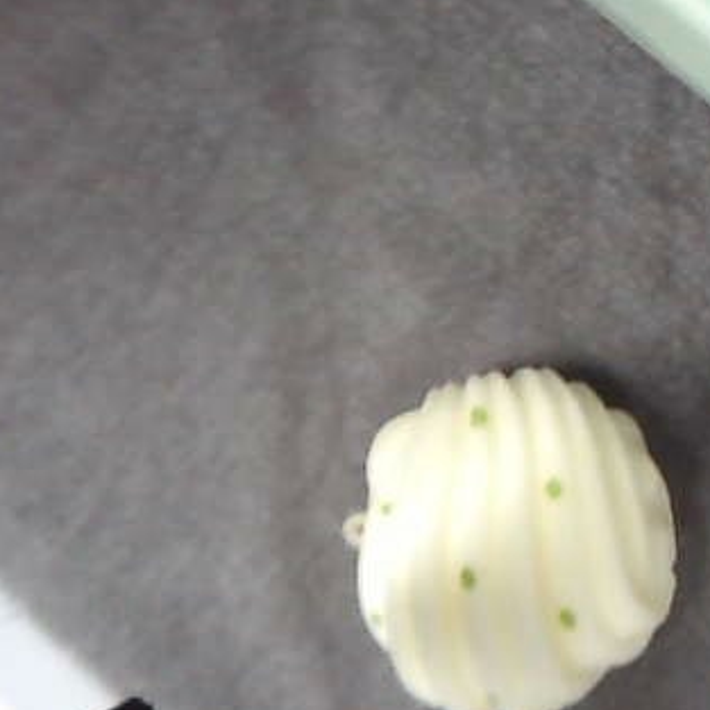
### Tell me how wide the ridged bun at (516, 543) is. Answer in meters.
Around 0.054 meters, I'd say.

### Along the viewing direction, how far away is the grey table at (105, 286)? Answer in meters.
Close to 0.195 meters.

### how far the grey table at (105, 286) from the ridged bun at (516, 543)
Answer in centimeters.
The distance is about 9.8 centimeters.

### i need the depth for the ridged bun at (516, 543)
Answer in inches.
I'd say 6.2 inches.

